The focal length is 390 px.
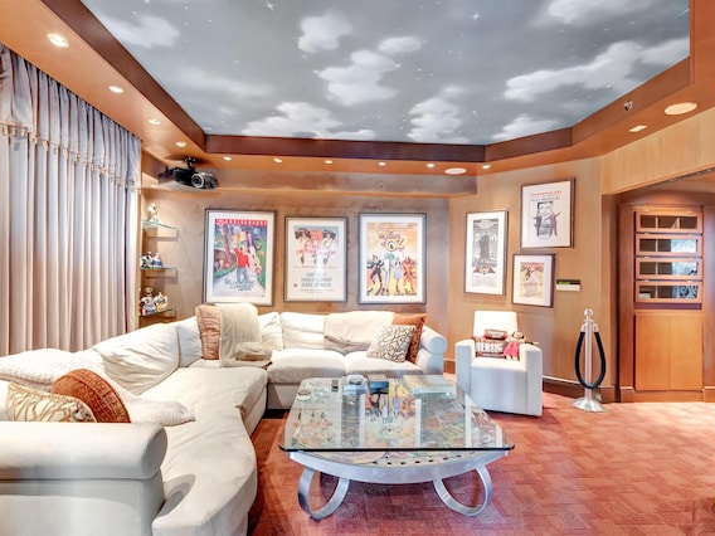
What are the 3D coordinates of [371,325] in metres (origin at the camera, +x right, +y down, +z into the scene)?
(0.17, 0.65, 4.47)

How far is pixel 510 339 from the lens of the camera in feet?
13.6

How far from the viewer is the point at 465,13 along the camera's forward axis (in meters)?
2.16

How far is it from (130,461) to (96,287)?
2377 millimetres

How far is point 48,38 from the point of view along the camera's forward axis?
7.08 feet

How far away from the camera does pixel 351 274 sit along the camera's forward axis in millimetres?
5080

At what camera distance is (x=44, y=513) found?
1.42m

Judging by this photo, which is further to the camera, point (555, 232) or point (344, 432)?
point (555, 232)

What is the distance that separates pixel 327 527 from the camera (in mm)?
2061

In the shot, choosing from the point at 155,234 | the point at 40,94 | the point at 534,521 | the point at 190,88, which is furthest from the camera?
the point at 155,234

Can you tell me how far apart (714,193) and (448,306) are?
3.11 meters

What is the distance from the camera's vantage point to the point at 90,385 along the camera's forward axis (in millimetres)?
1752

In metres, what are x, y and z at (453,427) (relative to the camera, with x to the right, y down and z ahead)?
(0.57, 0.95, 2.33)

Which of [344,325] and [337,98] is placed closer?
[337,98]

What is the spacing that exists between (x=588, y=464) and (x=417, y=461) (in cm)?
150

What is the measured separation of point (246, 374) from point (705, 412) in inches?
175

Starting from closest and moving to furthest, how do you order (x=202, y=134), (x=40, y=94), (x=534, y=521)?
(x=534, y=521), (x=40, y=94), (x=202, y=134)

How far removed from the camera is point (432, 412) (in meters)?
2.58

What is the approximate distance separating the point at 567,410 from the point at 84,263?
451cm

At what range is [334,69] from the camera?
9.21 feet

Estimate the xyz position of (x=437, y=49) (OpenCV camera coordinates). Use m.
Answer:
(0.52, -1.41, 2.53)

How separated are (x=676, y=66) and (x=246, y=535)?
150 inches

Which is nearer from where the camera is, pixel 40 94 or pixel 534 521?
pixel 534 521
